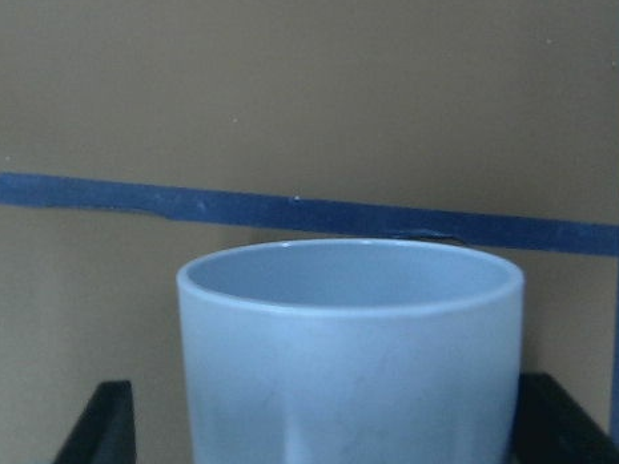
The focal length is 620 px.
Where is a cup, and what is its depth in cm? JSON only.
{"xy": [353, 362], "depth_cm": 11.5}
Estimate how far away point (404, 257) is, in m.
0.180
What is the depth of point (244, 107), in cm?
18.6
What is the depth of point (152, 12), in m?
0.185
